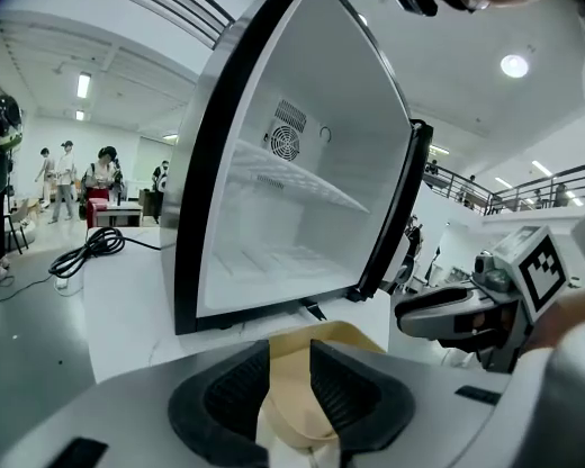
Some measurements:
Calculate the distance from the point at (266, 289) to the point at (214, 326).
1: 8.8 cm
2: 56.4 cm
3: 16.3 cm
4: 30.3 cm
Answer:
1
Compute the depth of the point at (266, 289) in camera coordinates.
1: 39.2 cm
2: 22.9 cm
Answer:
2
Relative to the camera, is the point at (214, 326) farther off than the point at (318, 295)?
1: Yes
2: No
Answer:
2
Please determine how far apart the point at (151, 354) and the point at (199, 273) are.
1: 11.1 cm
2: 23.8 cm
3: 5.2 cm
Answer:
1
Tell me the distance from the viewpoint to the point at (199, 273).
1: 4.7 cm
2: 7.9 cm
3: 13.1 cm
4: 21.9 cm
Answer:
3
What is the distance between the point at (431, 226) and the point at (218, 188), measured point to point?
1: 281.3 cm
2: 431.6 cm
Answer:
2
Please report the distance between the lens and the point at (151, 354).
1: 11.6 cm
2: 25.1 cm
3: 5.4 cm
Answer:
1
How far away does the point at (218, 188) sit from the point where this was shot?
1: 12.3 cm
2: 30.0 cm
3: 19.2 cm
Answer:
1
